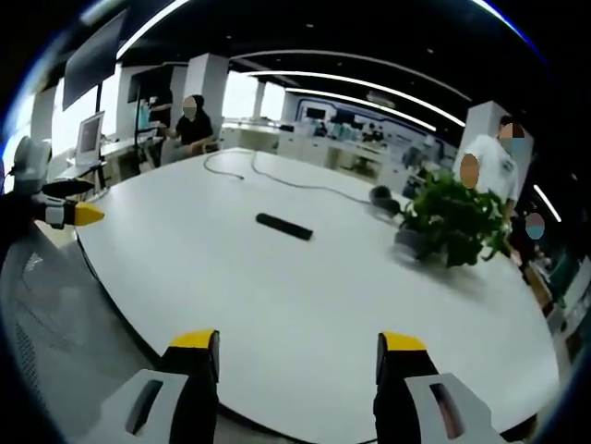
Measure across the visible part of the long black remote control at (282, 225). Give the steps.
Real size: about 15.5 cm
Edges: (256, 216), (311, 236)
Size in the image = sqrt((311 - 256)^2 + (236 - 216)^2) = 59 px
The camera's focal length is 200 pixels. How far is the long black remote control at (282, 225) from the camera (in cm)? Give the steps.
Depth = focal length * real size / size in the image = 200 * 15.5 / 59 = 52.5 cm
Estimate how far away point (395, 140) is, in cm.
405.2
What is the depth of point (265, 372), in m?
0.210
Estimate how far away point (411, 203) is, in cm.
60.5
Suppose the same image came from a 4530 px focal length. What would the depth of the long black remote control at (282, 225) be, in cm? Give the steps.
Depth = focal length * real size / size in the image = 4530 * 15.5 / 59 = 1190.1 cm
